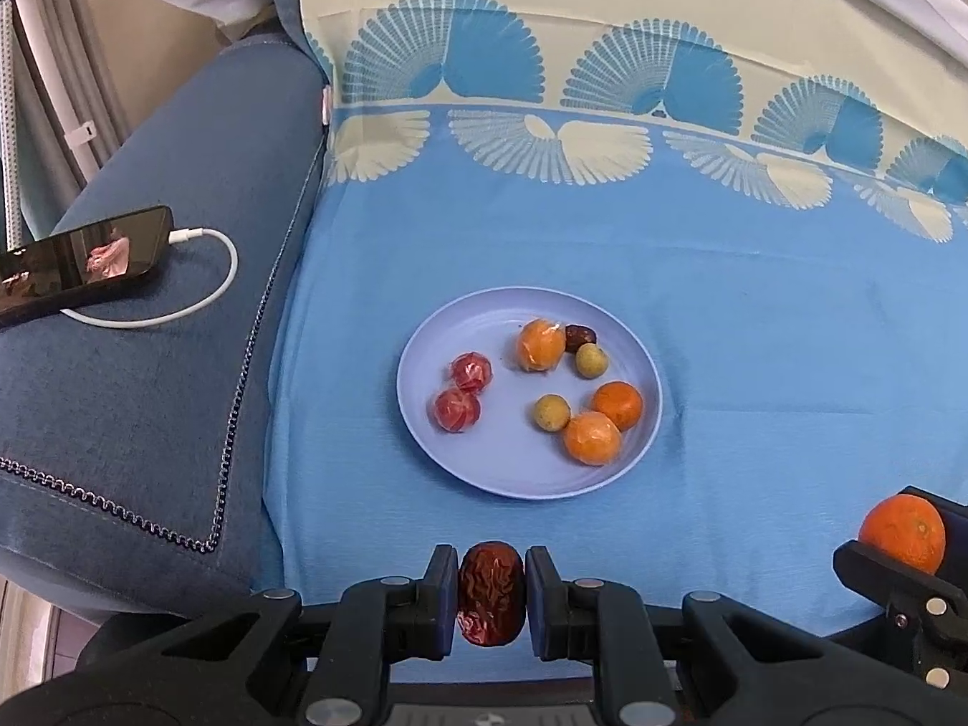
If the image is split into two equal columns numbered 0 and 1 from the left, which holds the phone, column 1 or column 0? Column 0.
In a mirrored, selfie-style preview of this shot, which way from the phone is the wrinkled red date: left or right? Left.
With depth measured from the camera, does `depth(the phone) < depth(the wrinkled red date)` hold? No.
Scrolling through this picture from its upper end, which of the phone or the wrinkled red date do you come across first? The phone.
